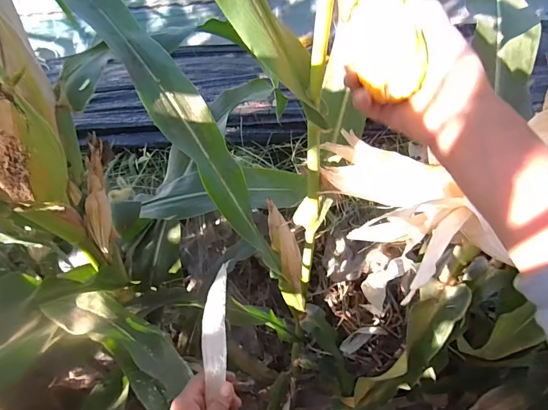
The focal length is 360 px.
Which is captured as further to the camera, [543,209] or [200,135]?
[200,135]

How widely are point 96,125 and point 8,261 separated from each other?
0.463 meters

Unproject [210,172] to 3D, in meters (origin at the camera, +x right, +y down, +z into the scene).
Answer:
(-0.095, -0.049, 0.539)

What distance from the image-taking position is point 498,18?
0.569 m

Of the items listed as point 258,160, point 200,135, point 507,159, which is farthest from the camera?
point 258,160

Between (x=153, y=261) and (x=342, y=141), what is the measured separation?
419 millimetres

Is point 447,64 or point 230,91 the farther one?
point 230,91

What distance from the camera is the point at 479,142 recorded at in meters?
0.266

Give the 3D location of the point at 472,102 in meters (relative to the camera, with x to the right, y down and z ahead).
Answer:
(0.144, -0.074, 0.260)

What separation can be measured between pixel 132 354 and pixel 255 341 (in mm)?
790

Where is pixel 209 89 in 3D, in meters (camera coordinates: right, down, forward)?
(-0.228, -0.410, 1.274)

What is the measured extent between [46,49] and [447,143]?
2.460 m

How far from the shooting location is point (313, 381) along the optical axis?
1266 mm

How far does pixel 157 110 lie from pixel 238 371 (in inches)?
35.62

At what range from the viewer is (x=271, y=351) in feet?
3.983

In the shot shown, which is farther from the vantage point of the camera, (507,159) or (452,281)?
(452,281)

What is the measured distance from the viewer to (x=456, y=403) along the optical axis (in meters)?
1.209

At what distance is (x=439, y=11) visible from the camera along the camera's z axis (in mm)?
280

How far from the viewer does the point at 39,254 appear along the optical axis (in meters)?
0.700

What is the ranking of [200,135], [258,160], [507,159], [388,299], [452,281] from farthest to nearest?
[388,299] → [258,160] → [452,281] → [200,135] → [507,159]

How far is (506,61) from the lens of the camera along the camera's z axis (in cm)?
55.9

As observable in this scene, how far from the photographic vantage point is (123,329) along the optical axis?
0.494m

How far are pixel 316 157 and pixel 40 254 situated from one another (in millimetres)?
600
